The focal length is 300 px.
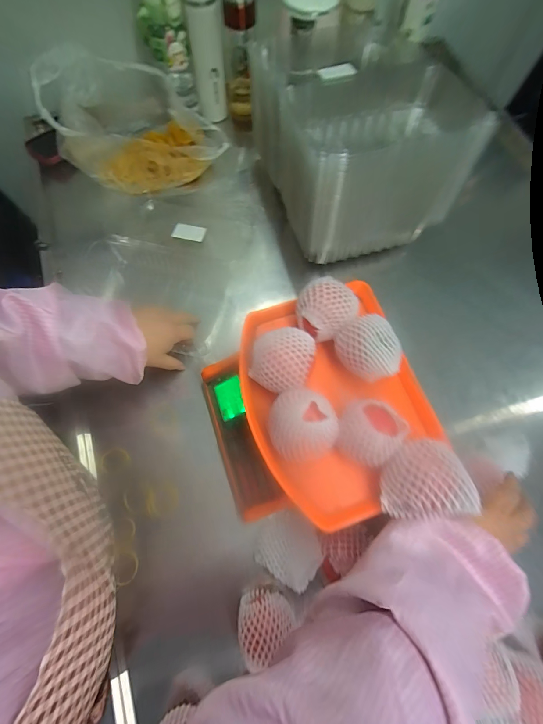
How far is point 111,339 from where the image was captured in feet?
1.23

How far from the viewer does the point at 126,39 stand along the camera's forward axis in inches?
24.14

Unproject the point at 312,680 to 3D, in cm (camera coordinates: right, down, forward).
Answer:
(3.0, 23.2, 21.9)

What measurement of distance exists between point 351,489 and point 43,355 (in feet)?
1.29

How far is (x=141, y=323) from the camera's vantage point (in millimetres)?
439

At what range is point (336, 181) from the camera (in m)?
0.41

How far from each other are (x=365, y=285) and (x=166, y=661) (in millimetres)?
691

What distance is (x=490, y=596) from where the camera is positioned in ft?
0.93

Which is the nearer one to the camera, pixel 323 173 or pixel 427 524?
pixel 427 524

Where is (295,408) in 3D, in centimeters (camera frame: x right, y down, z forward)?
(2.6, 4.9, 32.0)

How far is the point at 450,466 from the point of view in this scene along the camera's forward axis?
0.31 metres

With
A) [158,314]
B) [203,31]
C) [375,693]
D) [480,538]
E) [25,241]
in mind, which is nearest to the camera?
[375,693]

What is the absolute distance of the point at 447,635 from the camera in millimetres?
241

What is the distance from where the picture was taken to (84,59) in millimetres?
511

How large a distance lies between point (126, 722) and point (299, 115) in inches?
35.35

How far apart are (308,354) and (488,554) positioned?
0.27m

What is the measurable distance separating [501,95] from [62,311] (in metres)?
1.31

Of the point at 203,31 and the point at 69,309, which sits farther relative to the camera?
the point at 203,31

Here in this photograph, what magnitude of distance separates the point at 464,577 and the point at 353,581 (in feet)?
0.34

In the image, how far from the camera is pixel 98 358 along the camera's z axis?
37.5cm

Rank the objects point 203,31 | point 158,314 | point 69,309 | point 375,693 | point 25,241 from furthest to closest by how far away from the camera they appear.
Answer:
1. point 25,241
2. point 203,31
3. point 158,314
4. point 69,309
5. point 375,693

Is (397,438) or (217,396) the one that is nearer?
(397,438)

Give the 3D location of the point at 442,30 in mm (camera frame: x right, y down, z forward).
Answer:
(488, -946, 859)
